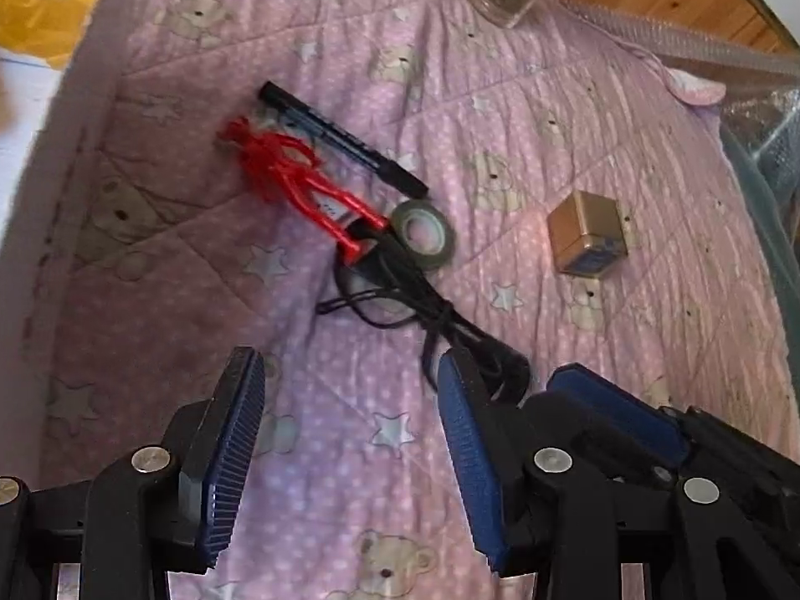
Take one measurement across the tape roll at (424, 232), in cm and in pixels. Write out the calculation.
True size ~ 5.0 cm
Edge pixels: (404, 201), (447, 263)
Apparent size = sqrt((447 - 404)**2 + (263 - 201)**2) = 75 px
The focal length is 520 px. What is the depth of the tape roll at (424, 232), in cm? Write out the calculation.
Depth = focal length * true size / apparent size = 520 * 5.0 / 75 = 34.7 cm
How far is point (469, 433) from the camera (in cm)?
8.9
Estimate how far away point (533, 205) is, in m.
0.410
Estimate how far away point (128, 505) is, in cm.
6.5
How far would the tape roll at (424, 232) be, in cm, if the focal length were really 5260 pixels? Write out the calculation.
Depth = focal length * true size / apparent size = 5260 * 5.0 / 75 = 350.7 cm
